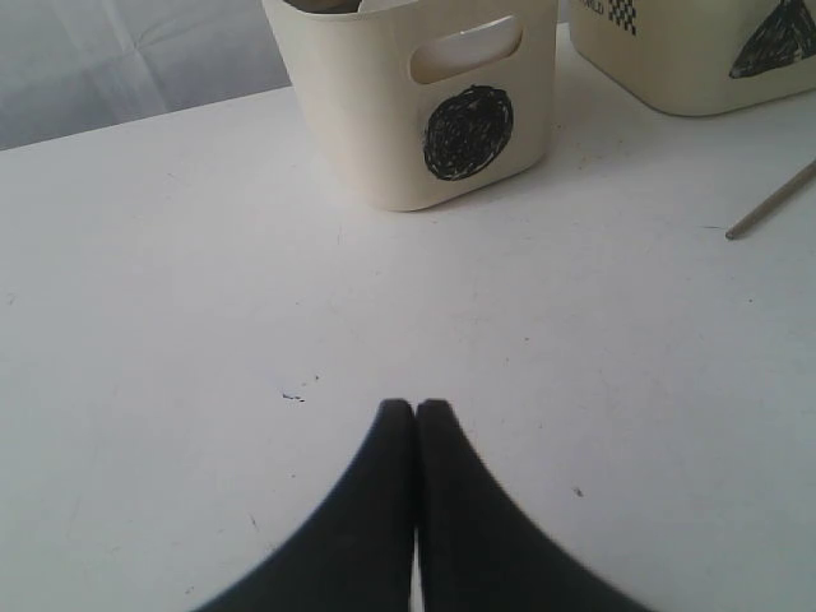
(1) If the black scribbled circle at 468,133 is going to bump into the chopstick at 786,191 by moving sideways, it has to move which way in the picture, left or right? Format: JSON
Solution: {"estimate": "right"}
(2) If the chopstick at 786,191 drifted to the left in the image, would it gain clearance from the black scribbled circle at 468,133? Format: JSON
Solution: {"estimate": "no"}
